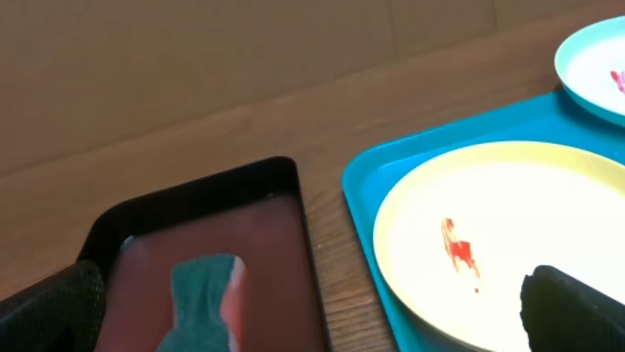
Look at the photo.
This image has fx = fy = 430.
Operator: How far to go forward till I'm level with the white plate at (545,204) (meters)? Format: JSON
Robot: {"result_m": 0.187}
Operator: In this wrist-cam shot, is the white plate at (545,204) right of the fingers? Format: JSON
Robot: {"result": true}
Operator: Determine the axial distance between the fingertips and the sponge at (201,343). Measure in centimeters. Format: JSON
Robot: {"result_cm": 10.7}
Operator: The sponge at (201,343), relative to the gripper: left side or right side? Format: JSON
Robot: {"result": "left"}
